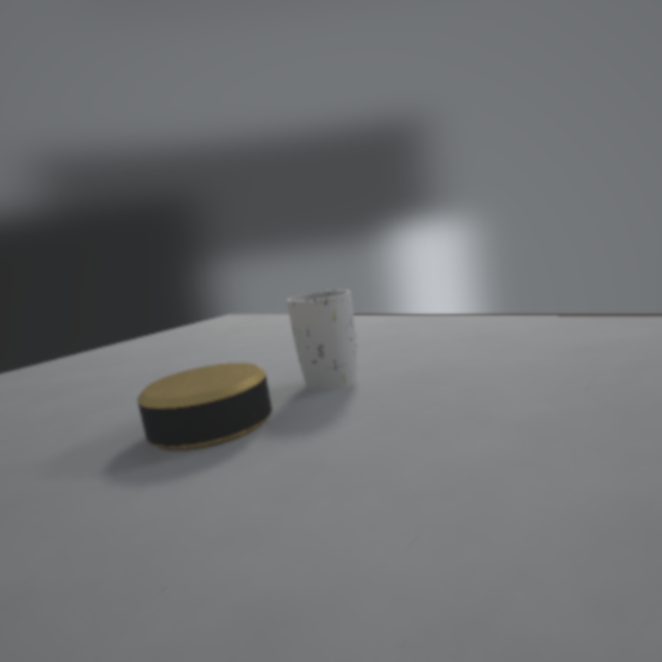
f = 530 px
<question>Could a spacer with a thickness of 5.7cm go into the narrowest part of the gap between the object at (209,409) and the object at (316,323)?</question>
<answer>no</answer>
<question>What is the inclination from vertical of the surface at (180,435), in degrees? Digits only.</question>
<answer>0</answer>
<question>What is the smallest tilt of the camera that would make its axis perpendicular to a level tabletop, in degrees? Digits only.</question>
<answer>79</answer>
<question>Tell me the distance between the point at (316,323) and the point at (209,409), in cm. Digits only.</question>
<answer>10.9</answer>
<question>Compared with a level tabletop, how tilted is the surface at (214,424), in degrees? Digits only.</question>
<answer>90</answer>
